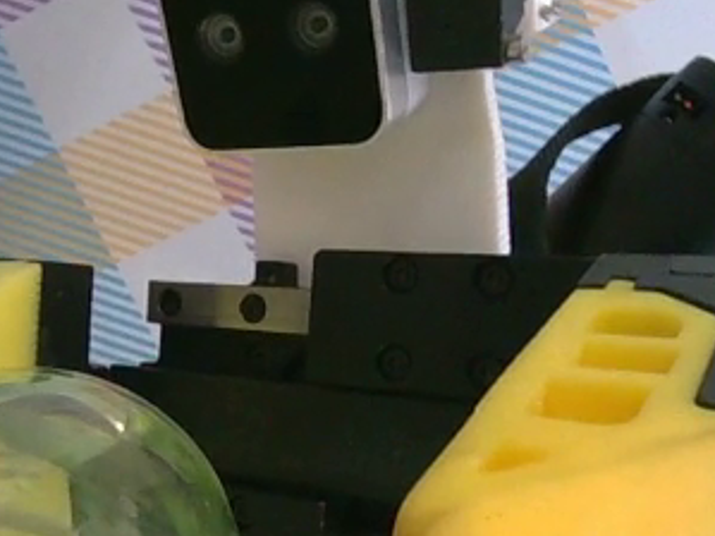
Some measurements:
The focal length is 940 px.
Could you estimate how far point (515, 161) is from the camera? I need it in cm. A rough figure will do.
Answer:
64 cm
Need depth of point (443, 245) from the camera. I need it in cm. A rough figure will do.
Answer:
18 cm
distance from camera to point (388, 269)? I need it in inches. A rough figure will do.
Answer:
6 in
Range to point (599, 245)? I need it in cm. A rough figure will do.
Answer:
22 cm
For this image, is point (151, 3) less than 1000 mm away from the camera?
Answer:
Yep
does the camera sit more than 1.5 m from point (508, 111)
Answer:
Nope
